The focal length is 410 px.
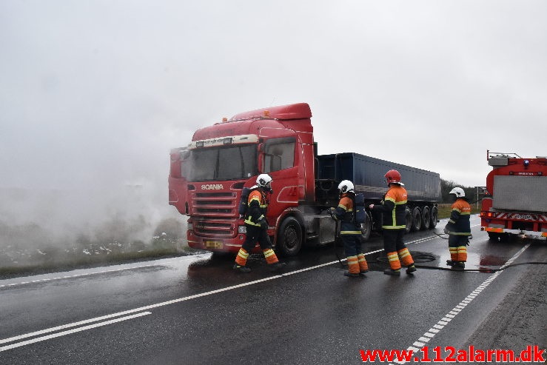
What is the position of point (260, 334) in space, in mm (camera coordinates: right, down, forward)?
(-137, 1657, 4508)

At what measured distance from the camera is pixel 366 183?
1316 cm

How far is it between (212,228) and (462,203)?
216 inches

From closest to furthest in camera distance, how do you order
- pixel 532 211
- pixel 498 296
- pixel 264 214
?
pixel 498 296 → pixel 264 214 → pixel 532 211

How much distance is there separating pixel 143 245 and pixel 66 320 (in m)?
7.82

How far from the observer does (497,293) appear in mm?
6391

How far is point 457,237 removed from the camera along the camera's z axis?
28.2 ft

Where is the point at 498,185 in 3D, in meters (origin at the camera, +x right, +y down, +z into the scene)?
(7.51, 0.10, 13.78)

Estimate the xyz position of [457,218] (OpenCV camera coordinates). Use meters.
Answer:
(3.85, 0.76, 8.66)

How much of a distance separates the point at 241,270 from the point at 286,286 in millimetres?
1523

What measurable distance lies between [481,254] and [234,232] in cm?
658

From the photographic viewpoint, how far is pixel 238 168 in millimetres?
9109

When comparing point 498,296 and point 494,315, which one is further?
point 498,296

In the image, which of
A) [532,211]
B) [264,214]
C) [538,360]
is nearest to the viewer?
[538,360]

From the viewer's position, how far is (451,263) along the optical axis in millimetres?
8688

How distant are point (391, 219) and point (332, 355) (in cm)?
436

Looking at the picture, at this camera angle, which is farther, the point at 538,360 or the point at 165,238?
the point at 165,238

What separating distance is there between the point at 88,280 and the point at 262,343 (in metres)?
4.47

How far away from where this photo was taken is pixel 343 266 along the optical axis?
8602mm

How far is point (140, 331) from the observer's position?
181 inches

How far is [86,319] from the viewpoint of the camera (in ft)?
16.5

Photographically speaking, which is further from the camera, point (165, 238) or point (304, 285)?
point (165, 238)

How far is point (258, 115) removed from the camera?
11227mm
